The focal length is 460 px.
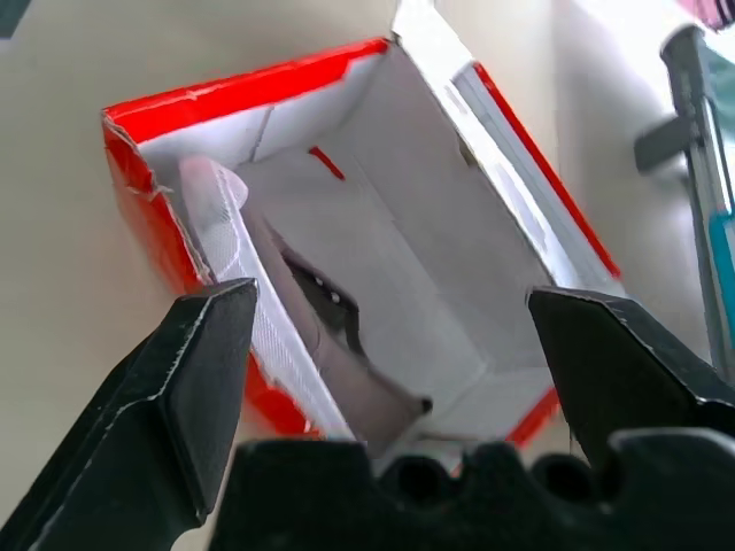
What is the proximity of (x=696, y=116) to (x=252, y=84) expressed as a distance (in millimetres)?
359

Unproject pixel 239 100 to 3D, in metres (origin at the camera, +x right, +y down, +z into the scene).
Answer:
(-0.052, -0.073, 0.190)

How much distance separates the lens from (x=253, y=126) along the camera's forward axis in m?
0.215

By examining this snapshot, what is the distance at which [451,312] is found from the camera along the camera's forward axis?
27.9 centimetres

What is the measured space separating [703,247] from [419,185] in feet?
0.701

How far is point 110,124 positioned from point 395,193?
0.524ft

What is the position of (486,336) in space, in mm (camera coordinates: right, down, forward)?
(73, 37, 266)

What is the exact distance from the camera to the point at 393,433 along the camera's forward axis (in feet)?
0.687

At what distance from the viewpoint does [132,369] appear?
6.1cm

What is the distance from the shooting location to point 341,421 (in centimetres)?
15.2

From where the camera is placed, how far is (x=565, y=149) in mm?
384

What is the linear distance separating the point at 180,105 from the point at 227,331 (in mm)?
124

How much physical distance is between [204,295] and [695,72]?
45.9 centimetres

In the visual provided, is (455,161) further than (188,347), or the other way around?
(455,161)

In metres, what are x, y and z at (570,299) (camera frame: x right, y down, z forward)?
(0.039, 0.005, 0.084)

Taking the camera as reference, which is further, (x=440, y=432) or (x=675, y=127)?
(x=675, y=127)

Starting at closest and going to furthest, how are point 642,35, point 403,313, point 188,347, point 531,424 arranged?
point 188,347 → point 531,424 → point 403,313 → point 642,35

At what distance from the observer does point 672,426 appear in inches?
2.40

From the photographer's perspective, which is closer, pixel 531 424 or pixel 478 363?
pixel 531 424

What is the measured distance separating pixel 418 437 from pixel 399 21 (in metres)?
0.208

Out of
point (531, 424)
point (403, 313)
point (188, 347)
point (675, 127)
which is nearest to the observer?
point (188, 347)

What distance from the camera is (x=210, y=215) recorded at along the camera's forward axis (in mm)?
165

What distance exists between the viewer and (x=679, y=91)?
1.237 feet
